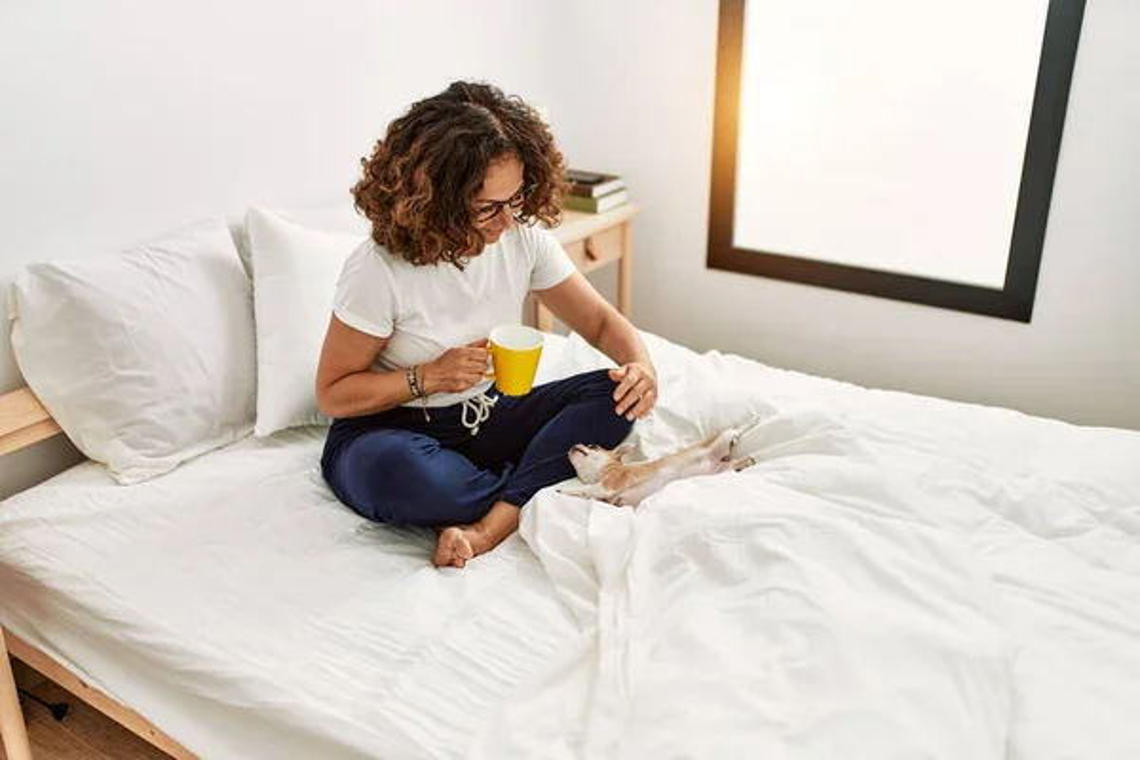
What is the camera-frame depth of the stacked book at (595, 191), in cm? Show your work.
Edges: (566, 190), (627, 198)
Actual size across the view ~ 16.7 cm
Apparent size = sqrt((627 - 566)**2 + (198 - 190)**2) = 62 px
Focal length ~ 1010 px
Depth = focal length * actual size / apparent size = 1010 * 16.7 / 62 = 272.0 cm
